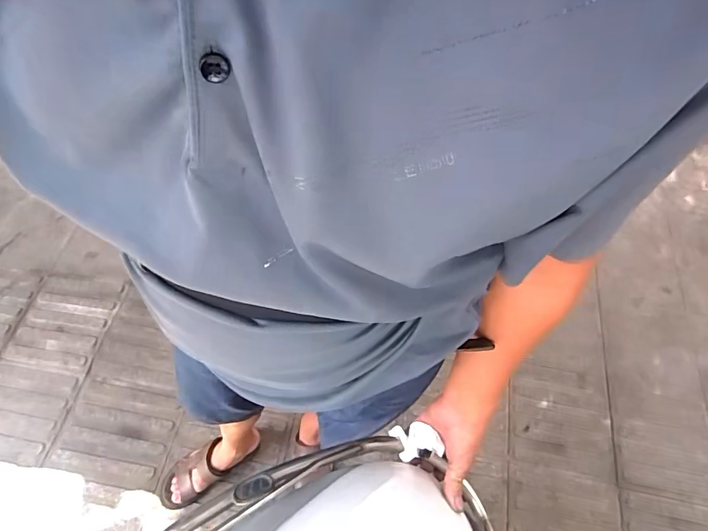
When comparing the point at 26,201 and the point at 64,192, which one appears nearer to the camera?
the point at 64,192

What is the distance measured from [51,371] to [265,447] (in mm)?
628

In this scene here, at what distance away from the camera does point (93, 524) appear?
1079mm

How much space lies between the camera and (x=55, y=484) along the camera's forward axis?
1.107m

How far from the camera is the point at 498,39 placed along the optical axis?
0.499 feet

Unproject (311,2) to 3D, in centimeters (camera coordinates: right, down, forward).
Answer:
(-1.4, -8.5, 14.6)

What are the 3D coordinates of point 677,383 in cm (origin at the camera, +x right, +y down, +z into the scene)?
(96.7, 35.1, 135.2)

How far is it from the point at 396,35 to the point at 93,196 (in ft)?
0.598

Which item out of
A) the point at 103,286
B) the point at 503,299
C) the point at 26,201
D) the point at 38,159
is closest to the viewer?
the point at 38,159

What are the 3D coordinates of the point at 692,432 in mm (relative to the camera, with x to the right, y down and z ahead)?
(953, 471, 1275)

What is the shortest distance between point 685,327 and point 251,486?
4.865 ft

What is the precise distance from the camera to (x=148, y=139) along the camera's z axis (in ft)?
0.679

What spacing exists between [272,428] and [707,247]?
159.3 cm

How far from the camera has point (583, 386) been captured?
1336 mm

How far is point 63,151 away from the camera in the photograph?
0.235 meters

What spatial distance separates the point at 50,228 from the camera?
4.931 feet

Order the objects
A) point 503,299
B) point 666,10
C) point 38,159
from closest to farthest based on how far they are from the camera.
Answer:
point 666,10
point 38,159
point 503,299

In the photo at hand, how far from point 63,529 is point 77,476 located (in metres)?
0.115

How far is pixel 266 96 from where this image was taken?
0.166 m

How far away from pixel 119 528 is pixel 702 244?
6.521ft

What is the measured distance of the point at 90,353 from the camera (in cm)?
126.5

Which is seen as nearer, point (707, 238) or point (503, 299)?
point (503, 299)

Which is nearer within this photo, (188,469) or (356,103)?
(356,103)
